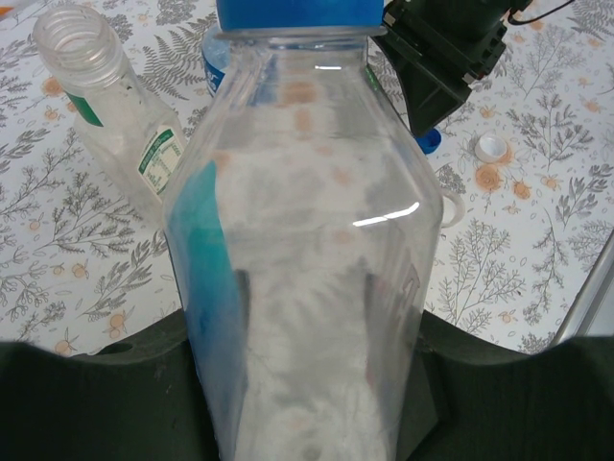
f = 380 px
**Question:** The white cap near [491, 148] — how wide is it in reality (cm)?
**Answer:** 3.3

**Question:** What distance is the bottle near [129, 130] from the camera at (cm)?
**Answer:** 24.4

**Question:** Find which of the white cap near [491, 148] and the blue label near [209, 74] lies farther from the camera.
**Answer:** white cap

